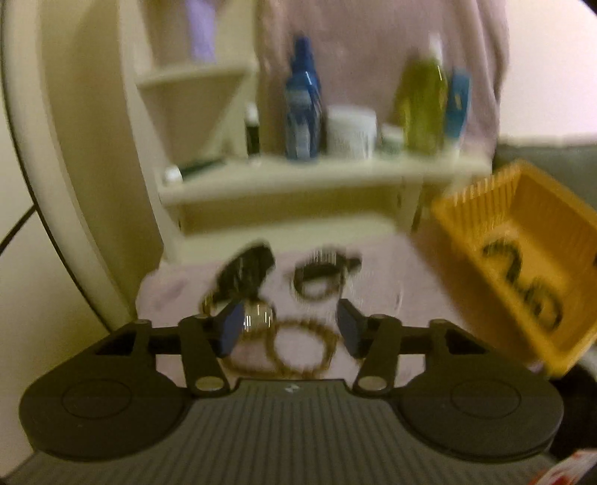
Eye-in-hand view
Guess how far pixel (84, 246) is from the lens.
Close to 343 mm.
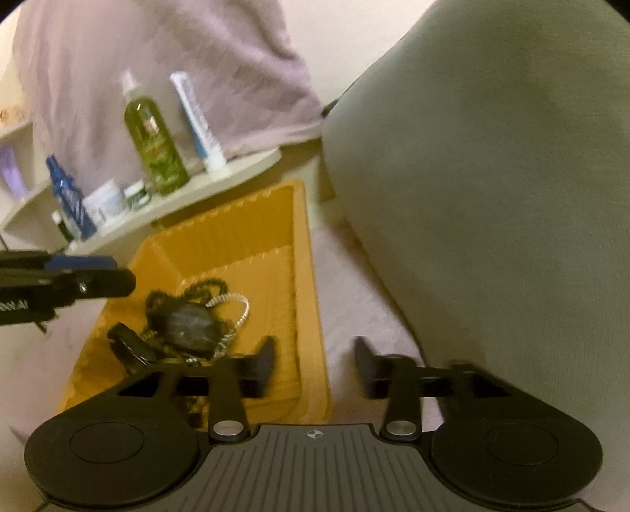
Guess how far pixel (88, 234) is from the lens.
Close to 362 mm.
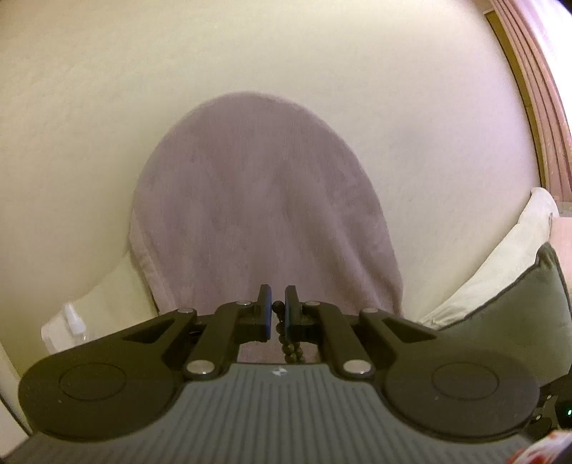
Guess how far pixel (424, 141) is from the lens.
Close to 596 mm.
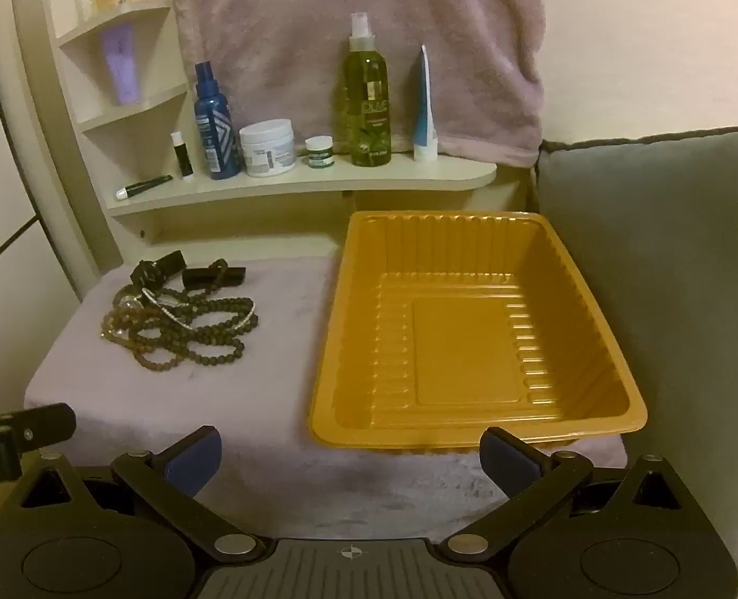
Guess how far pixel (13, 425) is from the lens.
Close to 111 mm.
